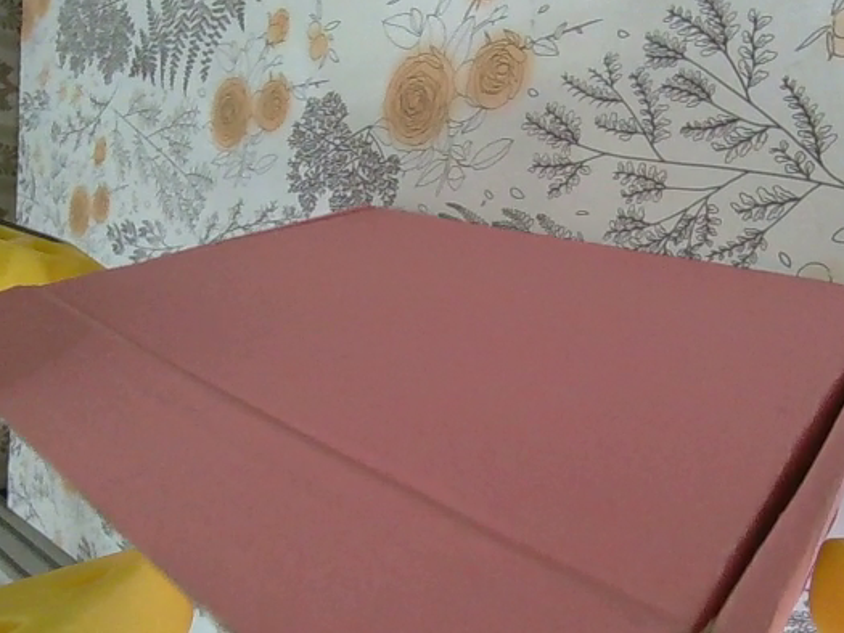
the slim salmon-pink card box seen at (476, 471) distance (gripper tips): 0.6 inches.
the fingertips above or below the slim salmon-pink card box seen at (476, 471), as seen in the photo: Below.
